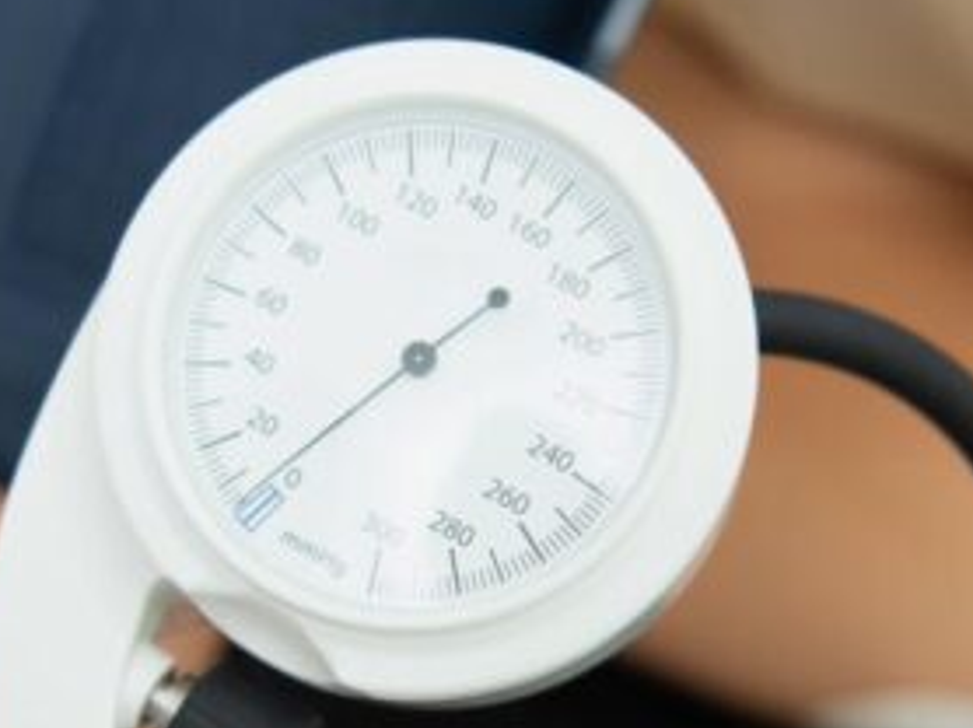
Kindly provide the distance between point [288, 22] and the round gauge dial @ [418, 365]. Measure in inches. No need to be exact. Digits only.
2
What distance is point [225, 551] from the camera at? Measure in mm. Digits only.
255
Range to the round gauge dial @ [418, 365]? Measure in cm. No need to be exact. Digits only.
26
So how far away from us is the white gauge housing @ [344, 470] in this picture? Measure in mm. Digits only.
259
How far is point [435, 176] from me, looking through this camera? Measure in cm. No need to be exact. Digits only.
26
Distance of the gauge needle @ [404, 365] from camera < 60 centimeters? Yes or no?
Yes
